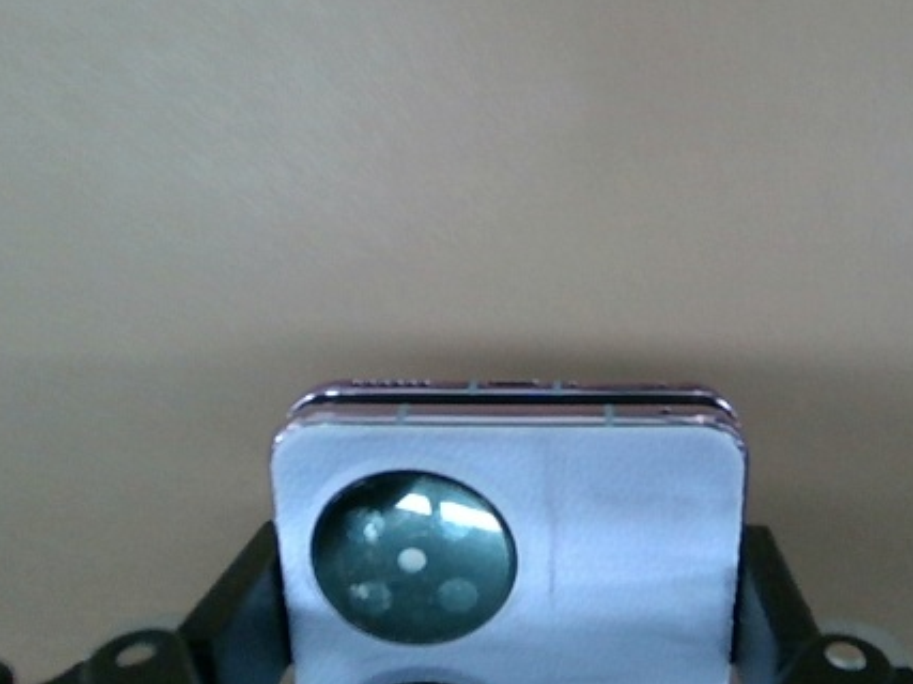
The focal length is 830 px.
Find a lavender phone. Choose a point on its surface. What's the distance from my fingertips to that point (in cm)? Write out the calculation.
Where the fingertips would meet: at (517, 553), depth: about 16.4 cm
Lavender phone: at (509, 565), depth: about 13.1 cm
Forward = object depth - fingertip depth = 13.1 - 16.4 = -3.3 cm
Right of the fingertips: about 0.1 cm
Down from the fingertips: about -1.1 cm
Straight-line distance = sqrt(forward^2 + right^2 + down^2) = sqrt((-3.3)^2 + 0.1^2 + (-1.1)^2) = 3.5 cm
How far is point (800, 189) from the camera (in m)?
0.28
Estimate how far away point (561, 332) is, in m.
0.26
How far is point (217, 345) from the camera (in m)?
0.25
